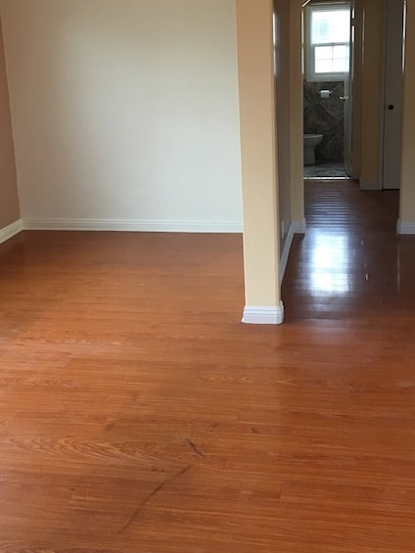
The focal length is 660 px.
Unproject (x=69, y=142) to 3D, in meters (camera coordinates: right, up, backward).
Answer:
(-1.30, 1.26, -6.10)

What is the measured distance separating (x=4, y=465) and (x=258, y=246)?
1.85m

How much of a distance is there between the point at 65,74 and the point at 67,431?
3.87 meters

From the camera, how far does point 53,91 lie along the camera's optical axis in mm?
5954

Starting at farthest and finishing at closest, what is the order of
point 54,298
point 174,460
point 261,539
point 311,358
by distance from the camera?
point 54,298 > point 311,358 > point 174,460 > point 261,539

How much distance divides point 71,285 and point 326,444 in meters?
2.62

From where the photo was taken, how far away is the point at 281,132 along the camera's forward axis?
4.89m

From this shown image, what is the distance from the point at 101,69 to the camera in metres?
5.82

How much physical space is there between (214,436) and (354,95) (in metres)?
6.26

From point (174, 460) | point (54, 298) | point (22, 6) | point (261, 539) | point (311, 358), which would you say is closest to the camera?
point (261, 539)

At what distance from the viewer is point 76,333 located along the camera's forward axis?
407cm

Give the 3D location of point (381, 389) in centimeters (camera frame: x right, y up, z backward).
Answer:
(84, -54, -325)

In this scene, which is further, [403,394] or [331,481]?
[403,394]

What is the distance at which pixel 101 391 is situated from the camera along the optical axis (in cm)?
337

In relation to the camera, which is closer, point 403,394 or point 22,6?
point 403,394

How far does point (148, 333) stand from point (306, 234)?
2.39m

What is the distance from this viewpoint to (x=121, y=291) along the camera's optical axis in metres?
4.73

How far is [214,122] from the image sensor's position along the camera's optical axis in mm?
5781

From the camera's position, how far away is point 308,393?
3.24m

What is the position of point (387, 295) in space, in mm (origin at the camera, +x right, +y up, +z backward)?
(1198, -121, -4413)

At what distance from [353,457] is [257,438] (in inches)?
16.2

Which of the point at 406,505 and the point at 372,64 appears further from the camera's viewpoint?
the point at 372,64

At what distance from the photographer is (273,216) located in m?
3.84
